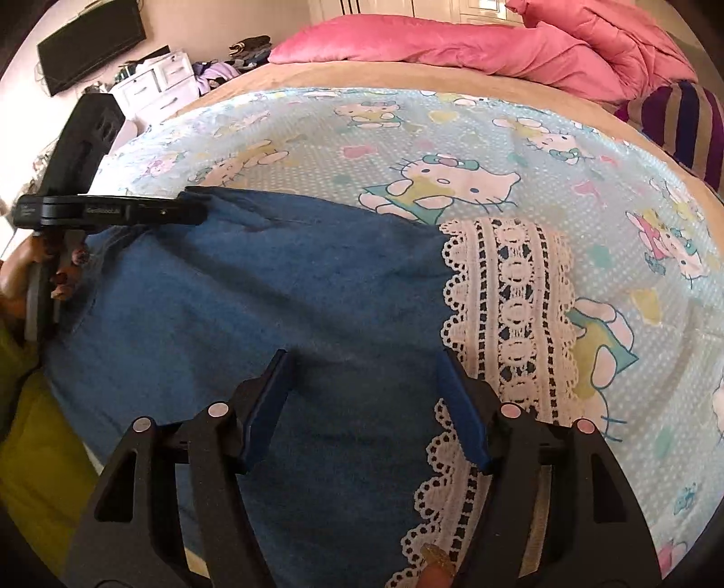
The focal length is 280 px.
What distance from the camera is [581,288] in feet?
0.410

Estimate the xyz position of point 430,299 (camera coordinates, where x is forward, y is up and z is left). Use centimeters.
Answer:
(13.0, -0.5, -3.3)

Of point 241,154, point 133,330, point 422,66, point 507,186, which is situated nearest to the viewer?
point 133,330

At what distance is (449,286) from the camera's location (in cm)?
13.1

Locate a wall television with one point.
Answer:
(91, 40)

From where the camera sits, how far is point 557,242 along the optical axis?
0.394 ft

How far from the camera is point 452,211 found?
175mm

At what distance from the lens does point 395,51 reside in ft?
1.913

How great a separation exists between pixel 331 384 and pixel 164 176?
415mm

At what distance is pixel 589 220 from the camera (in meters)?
0.153

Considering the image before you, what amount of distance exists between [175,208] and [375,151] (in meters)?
0.184

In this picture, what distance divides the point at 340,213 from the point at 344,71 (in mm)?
632

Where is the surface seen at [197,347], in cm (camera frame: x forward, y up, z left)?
(12.8, -3.1, 8.7)

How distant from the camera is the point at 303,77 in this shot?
58.9cm

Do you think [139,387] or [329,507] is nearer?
[329,507]

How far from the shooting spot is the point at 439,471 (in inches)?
3.37

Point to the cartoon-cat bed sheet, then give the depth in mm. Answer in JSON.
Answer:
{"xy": [452, 135], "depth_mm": 246}

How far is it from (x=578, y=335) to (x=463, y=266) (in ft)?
0.241

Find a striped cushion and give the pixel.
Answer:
[688, 121]

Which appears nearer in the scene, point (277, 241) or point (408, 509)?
point (408, 509)

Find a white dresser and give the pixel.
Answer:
[153,86]
